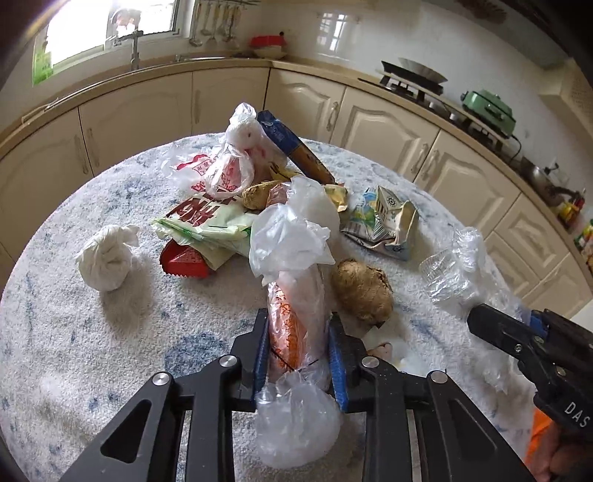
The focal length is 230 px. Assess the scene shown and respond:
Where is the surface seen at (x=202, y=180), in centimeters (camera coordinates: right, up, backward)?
(-7.8, 6.5, -16.9)

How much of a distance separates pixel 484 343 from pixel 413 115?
2.775 ft

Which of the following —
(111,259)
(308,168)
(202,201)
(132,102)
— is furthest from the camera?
(132,102)

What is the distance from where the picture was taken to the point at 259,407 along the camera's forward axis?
7.0cm

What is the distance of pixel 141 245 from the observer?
15.0 centimetres

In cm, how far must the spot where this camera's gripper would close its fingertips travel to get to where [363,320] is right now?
4.5

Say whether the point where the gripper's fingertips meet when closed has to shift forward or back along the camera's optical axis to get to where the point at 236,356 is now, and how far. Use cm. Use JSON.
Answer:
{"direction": "back", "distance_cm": 4.7}

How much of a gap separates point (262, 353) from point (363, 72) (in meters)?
1.610

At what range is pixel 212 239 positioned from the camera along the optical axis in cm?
13.4

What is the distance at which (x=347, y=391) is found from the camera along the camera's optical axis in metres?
0.070

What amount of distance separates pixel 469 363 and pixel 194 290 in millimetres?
215

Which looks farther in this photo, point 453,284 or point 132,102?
point 132,102

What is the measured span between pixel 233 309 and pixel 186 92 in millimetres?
875

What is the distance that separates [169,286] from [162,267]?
0.013 meters

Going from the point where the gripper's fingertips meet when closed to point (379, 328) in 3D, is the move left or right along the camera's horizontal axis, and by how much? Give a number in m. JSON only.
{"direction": "right", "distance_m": 0.055}

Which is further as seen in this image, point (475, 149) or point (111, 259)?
point (475, 149)

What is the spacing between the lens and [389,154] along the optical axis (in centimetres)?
82.6

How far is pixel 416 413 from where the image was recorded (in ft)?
0.203

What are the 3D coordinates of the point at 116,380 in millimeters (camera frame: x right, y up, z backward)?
(-104, -69, -89)

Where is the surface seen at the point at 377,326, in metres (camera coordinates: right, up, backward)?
(0.053, -0.045, -0.146)

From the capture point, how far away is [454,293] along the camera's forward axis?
112 mm

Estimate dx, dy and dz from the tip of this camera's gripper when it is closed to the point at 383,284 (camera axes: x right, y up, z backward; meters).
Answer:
(0.056, 0.019, -0.014)

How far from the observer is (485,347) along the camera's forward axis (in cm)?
14.7

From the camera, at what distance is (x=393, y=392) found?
2.47 inches

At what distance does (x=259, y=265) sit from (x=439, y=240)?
0.211 meters

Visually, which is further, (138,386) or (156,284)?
(156,284)

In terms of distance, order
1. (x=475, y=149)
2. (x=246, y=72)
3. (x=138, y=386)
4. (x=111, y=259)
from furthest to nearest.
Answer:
1. (x=246, y=72)
2. (x=475, y=149)
3. (x=111, y=259)
4. (x=138, y=386)
